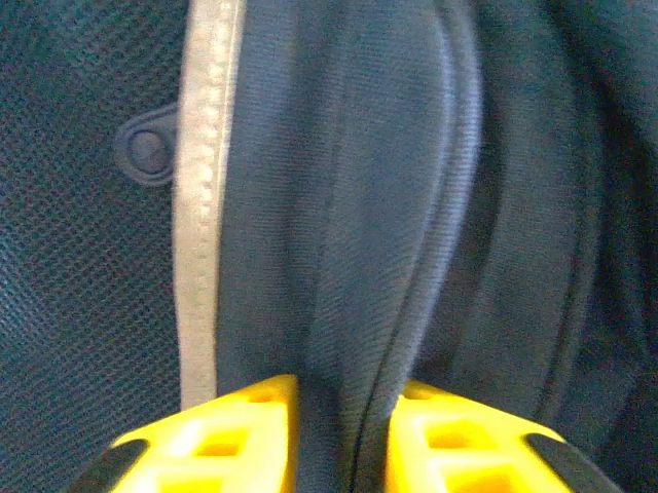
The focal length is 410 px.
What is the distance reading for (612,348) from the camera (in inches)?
3.54

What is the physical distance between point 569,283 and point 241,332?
0.073 metres

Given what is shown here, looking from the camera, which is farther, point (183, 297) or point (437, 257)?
point (183, 297)

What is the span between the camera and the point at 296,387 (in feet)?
0.293

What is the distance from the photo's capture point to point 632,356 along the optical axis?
88 mm

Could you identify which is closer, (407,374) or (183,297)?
(407,374)

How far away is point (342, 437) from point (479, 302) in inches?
1.60

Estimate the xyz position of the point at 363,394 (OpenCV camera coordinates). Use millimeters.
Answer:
(6, 26, 71)

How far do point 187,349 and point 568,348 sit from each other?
8.6 centimetres

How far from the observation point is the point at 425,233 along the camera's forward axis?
0.214 ft

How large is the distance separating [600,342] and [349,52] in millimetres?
83

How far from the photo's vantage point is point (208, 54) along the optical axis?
79 millimetres

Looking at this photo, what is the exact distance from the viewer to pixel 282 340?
0.092m

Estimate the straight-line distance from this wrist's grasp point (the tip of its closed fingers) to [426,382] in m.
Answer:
0.021

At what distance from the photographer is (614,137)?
79 mm

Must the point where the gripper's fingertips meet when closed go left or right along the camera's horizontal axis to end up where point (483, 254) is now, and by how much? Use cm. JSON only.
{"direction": "right", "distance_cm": 3.1}

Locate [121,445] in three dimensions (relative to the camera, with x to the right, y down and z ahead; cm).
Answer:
(-3.3, 3.1, 6.3)

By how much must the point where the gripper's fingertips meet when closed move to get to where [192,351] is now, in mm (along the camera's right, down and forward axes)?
(-34, -10, 3)

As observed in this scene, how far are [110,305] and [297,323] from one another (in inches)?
2.19

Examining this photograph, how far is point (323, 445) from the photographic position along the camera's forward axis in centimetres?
8.1

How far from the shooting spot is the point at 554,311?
3.37 inches

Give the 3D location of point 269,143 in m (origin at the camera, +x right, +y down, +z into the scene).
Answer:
(-0.012, -0.021, 0.083)

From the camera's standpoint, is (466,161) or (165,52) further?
(165,52)

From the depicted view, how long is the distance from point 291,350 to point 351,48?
2.53 inches
